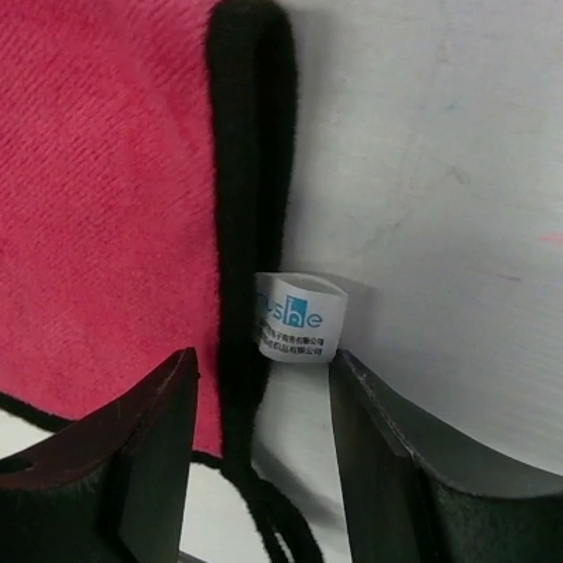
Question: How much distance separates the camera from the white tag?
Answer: Roughly 13.5 cm.

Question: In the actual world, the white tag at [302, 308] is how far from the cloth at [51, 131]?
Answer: Roughly 7.7 cm.

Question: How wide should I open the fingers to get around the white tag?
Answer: Roughly 2.2 cm.

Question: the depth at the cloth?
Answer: Roughly 13.8 cm.

